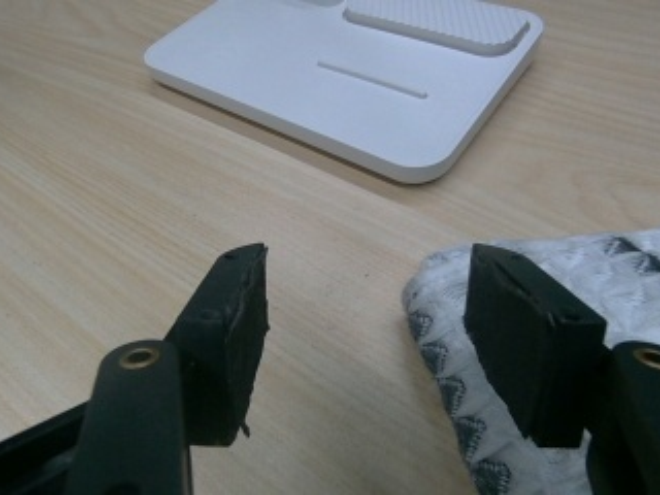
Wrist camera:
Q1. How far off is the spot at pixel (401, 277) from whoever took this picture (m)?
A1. 0.150

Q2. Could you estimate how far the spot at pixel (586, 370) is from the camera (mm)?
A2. 68

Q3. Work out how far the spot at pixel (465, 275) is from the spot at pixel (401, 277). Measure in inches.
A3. 1.1

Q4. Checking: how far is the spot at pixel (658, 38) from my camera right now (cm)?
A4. 22.9

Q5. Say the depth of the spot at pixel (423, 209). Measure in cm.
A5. 16.8

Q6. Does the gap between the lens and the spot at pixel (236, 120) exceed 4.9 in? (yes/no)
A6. yes

